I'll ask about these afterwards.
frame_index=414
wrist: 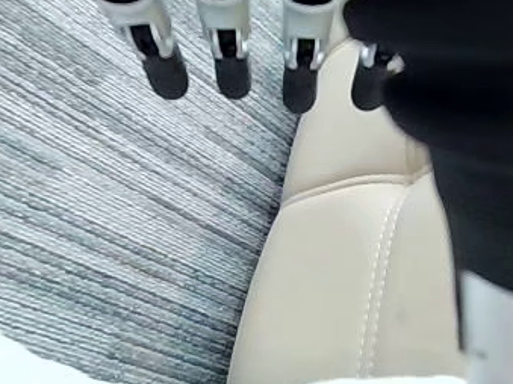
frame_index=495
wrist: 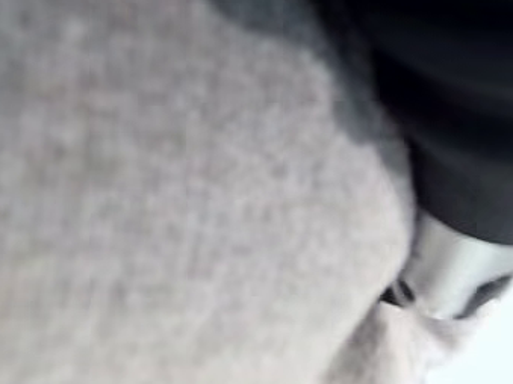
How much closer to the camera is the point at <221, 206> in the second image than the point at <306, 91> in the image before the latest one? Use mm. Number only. 108
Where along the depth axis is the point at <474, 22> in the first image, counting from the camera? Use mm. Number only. 45
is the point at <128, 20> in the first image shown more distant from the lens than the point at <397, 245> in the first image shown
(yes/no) No
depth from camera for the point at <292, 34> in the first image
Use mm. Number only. 148
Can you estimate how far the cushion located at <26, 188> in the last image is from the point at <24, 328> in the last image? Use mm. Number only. 19
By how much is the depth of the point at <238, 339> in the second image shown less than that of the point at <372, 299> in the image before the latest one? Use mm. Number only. 182
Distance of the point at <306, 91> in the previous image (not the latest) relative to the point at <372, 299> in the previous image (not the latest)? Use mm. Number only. 141
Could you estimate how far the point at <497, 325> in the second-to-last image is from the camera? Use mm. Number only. 61
